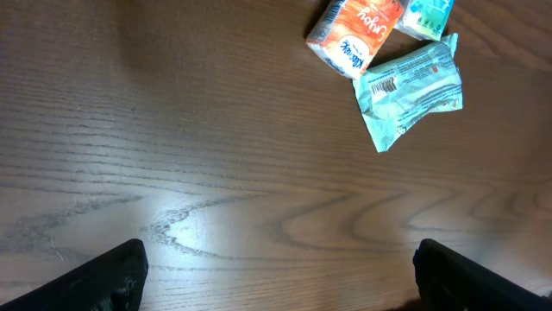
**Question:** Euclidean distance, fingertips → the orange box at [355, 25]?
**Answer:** 19.3cm

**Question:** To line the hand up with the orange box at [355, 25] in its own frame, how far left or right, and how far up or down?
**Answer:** right: 6.1cm; up: 6.8cm

